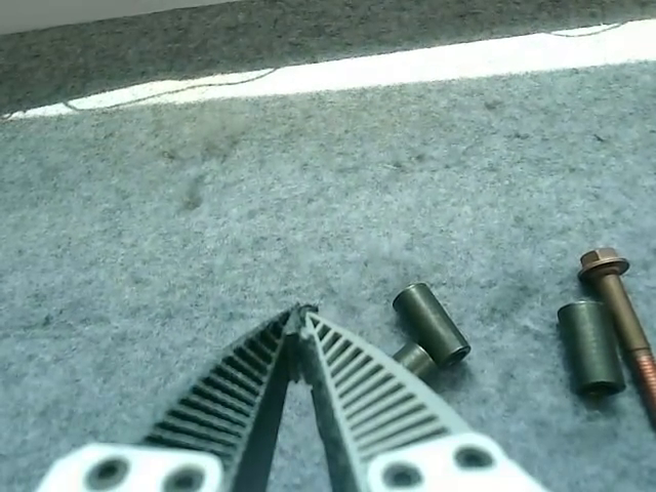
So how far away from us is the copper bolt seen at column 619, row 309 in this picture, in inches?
about 7.6 in
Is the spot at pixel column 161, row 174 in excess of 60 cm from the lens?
nope
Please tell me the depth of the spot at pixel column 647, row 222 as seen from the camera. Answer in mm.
about 225 mm
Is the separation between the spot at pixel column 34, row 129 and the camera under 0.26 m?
nope
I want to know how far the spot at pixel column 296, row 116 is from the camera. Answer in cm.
about 30.0 cm
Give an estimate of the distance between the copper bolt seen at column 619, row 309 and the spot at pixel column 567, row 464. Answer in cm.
about 6.7 cm
